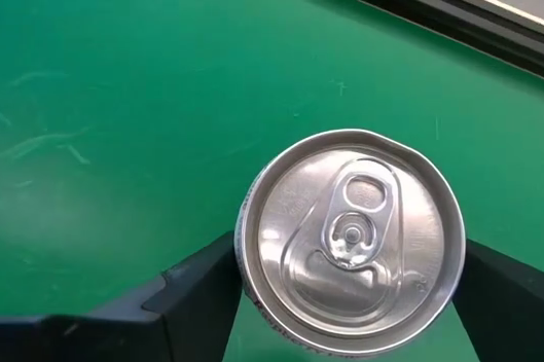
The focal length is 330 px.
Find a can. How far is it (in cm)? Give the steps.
Position in the image: (350, 234)
Edges: (246, 198), (454, 290)
Apparent size = sqrt((454 - 246)**2 + (290 - 198)**2) = 227 px
Actual size ~ 5.9 cm
Depth = focal length * actual size / apparent size = 330 * 5.9 / 227 = 8.6 cm
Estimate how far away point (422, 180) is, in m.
0.093
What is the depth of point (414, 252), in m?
0.089
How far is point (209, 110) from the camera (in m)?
0.206
